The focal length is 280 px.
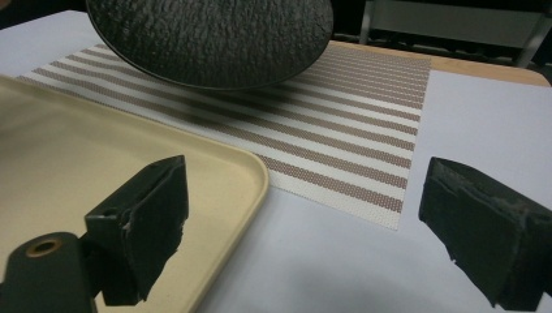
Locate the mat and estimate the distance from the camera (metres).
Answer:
(365, 124), 0.258 metres

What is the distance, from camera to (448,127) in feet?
0.832

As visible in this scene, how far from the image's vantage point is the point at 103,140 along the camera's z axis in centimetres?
24.2

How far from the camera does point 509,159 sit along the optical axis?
0.221m

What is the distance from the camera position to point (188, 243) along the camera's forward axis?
0.170m

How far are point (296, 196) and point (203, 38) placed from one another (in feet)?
0.569

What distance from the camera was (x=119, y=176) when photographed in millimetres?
210

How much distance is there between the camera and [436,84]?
0.312m

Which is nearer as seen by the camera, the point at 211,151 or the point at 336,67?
the point at 211,151

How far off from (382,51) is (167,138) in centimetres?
32.2

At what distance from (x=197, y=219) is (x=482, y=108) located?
0.925 ft

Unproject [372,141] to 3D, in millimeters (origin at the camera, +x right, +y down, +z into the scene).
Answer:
(83, -12, 240)

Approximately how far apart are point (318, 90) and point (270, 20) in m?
0.086

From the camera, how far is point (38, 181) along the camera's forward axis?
20.8 cm

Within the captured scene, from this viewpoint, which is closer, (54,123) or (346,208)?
(346,208)

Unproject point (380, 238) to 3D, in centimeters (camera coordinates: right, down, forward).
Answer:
(6.4, 5.0, 17.2)

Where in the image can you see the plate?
[215,31]

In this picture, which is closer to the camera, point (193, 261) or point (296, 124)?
point (193, 261)

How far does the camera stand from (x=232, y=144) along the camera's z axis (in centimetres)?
24.0
